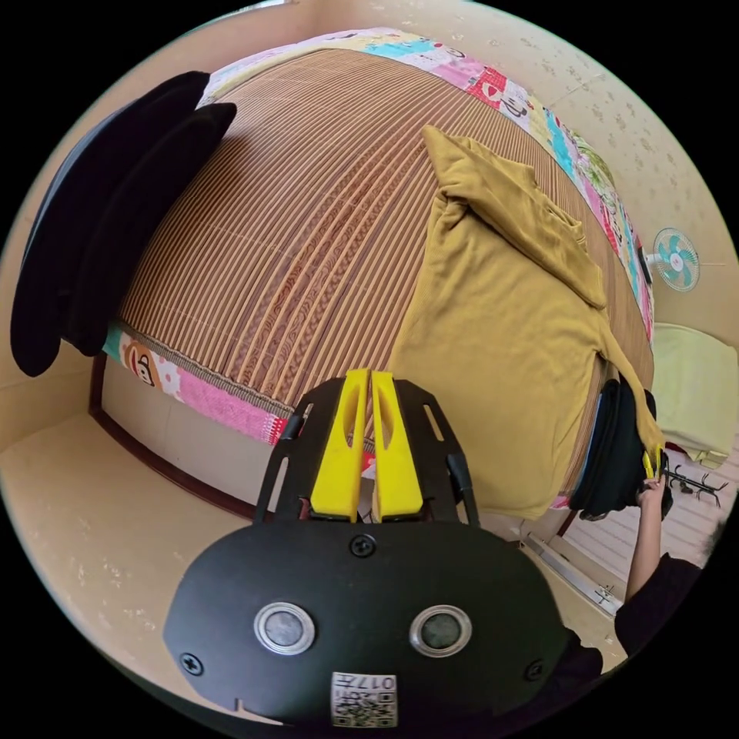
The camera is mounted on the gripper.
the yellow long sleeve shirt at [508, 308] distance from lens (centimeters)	29.4
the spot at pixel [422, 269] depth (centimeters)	26.2
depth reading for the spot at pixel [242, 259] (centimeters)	21.7
